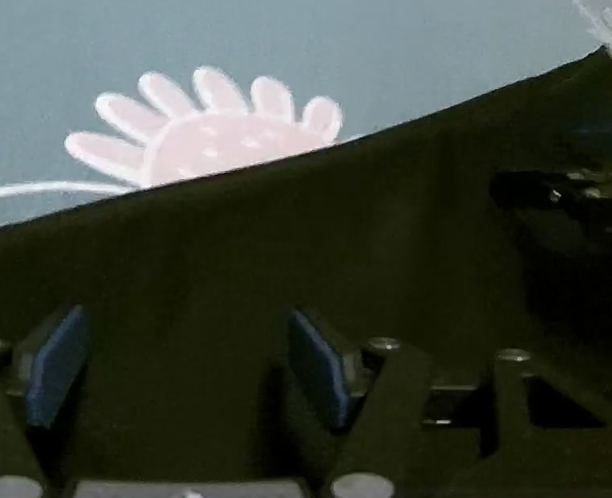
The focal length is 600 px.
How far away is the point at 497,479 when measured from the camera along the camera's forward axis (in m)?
0.069

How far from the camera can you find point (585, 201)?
233 millimetres

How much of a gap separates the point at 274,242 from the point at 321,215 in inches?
1.06

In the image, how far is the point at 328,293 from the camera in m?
0.207

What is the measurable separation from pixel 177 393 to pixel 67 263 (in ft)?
0.162

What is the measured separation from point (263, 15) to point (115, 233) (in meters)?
0.162

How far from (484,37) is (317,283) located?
263mm

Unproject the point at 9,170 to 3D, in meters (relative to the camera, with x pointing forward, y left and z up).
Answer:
(0.184, 0.100, 0.025)

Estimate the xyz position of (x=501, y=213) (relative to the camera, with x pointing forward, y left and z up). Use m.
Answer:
(0.279, -0.096, 0.015)

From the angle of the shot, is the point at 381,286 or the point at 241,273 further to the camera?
the point at 381,286

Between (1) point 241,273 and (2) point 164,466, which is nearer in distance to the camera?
(2) point 164,466

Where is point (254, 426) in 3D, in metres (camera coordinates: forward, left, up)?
(0.171, 0.014, -0.052)

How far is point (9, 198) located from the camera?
0.179 metres

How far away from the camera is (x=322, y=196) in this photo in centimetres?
23.0

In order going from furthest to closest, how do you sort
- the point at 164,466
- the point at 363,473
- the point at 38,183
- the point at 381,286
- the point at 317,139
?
the point at 317,139, the point at 381,286, the point at 38,183, the point at 164,466, the point at 363,473

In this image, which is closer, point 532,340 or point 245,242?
point 245,242

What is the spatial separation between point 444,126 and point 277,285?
14.0 centimetres

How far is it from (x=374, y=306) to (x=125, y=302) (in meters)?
0.089

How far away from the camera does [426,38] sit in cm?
34.6

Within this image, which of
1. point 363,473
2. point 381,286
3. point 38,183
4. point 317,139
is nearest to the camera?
point 363,473

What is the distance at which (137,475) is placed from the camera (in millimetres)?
149

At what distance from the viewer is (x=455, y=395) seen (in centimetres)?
10.8

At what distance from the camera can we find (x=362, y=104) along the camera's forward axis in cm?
28.8
